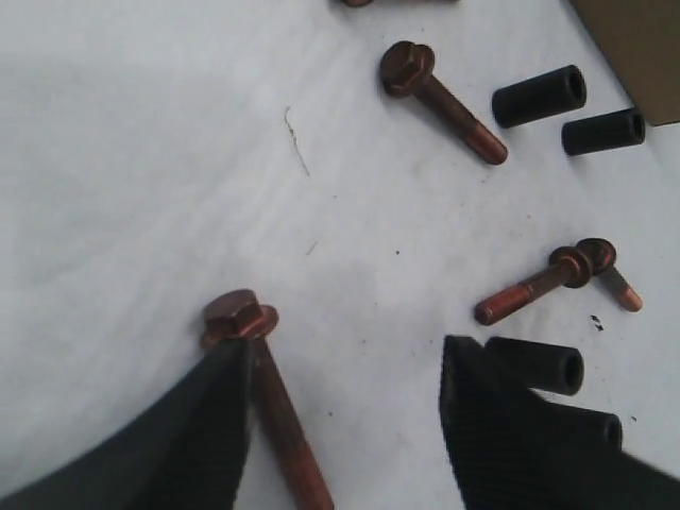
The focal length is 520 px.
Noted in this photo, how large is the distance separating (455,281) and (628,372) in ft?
0.530

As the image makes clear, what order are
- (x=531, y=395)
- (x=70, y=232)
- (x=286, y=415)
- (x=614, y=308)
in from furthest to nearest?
(x=614, y=308) → (x=286, y=415) → (x=70, y=232) → (x=531, y=395)

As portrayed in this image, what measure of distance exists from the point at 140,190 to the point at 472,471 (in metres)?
0.098

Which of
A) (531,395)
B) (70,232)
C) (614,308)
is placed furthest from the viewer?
(614,308)

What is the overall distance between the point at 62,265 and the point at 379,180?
104 mm

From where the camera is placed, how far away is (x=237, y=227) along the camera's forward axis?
0.147 m

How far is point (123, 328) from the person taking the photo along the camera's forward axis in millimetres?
126

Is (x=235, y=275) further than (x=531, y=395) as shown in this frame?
Yes

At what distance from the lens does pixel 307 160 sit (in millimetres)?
164

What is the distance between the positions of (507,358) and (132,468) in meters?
0.168

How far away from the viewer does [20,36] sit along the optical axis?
116mm

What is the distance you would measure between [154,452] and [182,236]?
0.071m

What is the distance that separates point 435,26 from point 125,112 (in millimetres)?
132

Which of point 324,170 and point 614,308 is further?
point 614,308

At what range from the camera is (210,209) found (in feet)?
0.467

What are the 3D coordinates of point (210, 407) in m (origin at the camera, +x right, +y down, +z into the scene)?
(-0.022, 0.029, 0.088)

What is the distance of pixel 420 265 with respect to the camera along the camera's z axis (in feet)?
0.638

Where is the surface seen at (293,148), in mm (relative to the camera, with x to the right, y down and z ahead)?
(-14, -26, 161)

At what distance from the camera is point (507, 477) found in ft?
0.263

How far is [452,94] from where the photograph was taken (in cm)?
19.6

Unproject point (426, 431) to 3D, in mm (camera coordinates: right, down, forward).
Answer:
(31, 72, 190)

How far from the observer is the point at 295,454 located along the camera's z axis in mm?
145

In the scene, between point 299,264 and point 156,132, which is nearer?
point 156,132
